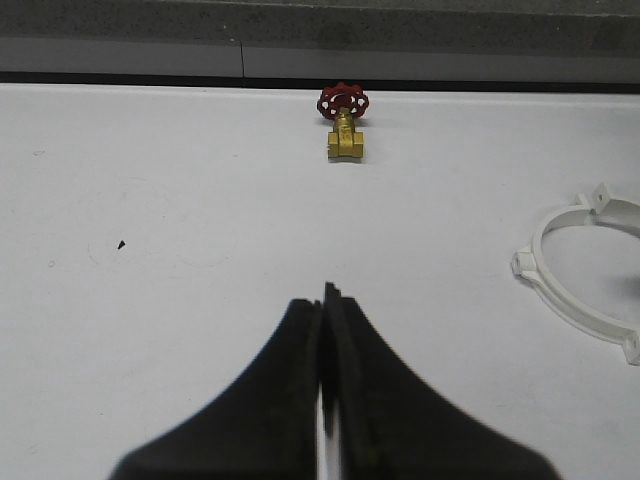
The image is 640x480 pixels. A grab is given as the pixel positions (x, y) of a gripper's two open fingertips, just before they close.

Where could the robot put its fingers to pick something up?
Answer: [[307, 108], [377, 146]]

